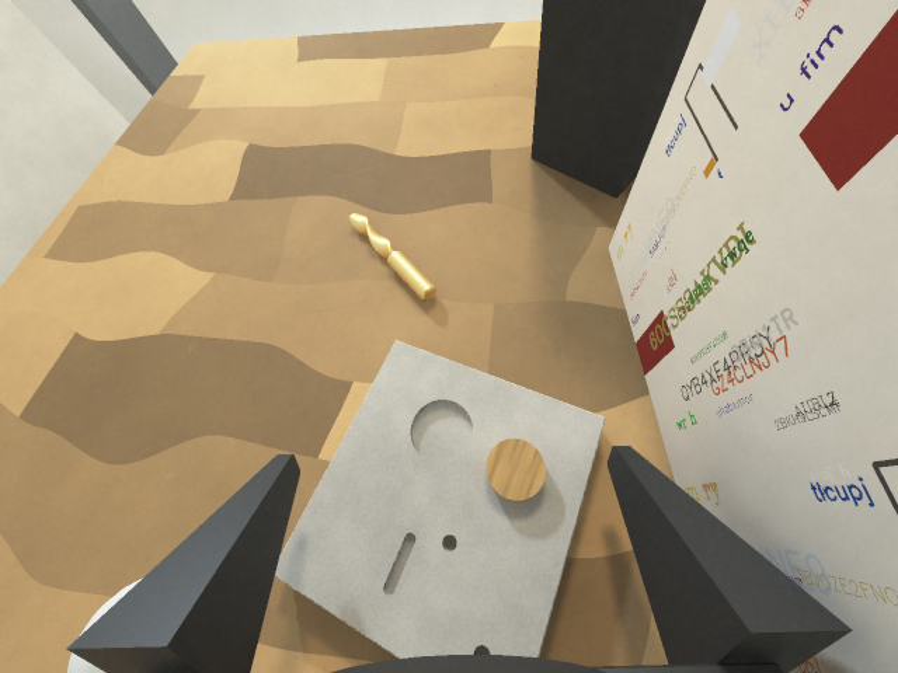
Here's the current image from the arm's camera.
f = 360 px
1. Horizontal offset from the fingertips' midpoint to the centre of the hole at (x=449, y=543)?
2.7 centimeters
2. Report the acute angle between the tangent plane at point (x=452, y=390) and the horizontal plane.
0 deg
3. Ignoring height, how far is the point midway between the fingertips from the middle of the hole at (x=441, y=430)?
1.5 centimeters
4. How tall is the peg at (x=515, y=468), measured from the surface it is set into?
0.6 centimeters
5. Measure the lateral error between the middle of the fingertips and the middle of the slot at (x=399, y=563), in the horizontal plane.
4.0 centimeters
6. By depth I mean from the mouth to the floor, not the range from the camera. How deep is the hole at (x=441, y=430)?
0.4 centimeters
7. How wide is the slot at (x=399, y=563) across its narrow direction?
0.4 centimeters
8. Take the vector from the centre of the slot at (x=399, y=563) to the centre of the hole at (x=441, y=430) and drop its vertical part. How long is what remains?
4.9 centimeters
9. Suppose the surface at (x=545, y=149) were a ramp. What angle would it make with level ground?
90 deg
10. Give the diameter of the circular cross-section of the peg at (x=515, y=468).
2.1 centimeters
